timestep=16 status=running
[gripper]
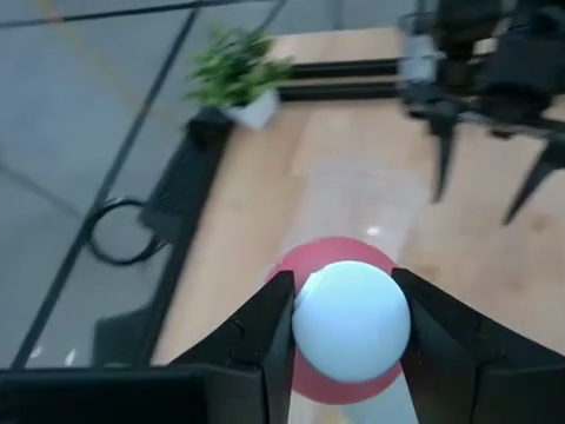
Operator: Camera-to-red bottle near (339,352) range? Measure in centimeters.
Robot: 8.2 cm
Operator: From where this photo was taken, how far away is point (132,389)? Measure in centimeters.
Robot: 3.6 cm
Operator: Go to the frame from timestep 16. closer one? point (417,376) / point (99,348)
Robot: point (417,376)
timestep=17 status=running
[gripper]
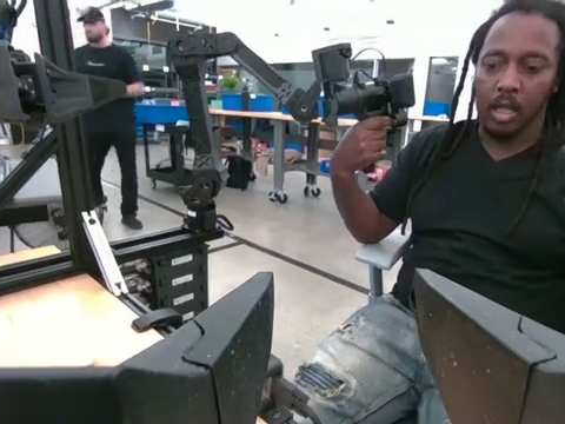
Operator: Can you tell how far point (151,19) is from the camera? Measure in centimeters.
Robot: 521.2 cm
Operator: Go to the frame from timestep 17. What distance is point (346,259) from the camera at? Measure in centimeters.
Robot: 286.8 cm
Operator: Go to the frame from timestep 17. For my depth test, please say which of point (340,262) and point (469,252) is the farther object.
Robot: point (340,262)
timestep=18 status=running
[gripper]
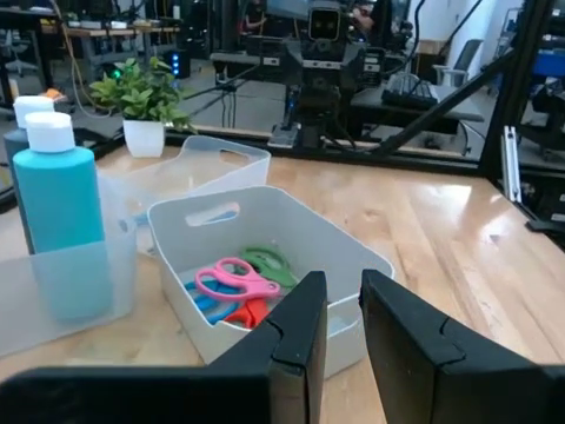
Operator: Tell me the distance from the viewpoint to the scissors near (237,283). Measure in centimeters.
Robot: 35.3 cm
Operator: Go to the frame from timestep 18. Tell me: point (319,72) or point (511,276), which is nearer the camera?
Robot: point (511,276)
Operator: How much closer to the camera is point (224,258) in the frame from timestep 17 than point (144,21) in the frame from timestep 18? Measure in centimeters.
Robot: 240.9 cm
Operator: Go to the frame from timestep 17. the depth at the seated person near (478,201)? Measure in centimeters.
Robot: 77.4 cm
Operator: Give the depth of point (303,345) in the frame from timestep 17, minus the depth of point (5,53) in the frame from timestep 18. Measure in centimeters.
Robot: -185.6 cm
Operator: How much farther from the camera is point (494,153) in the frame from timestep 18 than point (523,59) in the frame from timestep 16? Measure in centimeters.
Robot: 45.4 cm
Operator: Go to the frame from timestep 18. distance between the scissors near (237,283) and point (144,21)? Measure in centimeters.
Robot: 588.9 cm
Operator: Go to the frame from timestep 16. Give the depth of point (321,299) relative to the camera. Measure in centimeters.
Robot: 8.5 cm
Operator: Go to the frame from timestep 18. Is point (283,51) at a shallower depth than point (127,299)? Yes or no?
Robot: no
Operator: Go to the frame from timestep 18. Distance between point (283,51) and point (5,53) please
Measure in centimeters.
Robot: 424.6 cm
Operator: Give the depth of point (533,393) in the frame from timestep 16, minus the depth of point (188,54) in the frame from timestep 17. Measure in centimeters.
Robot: -69.1 cm
